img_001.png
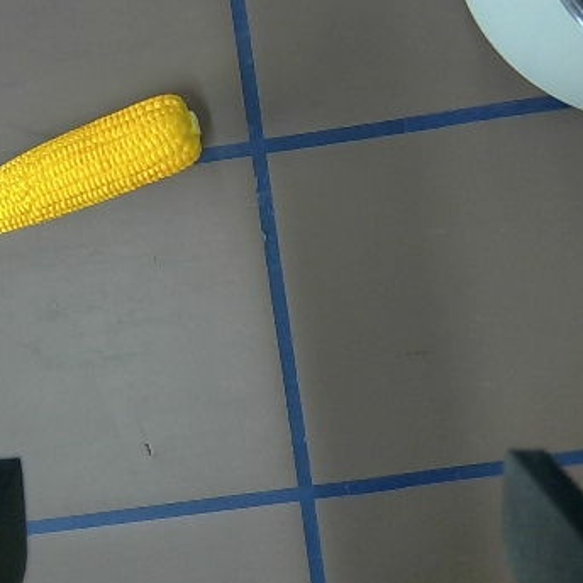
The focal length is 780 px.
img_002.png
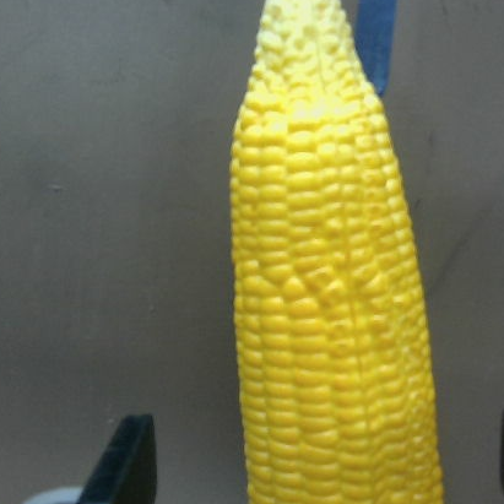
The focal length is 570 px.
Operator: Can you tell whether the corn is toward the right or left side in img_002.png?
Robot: right
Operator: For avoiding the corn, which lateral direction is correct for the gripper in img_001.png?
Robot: right
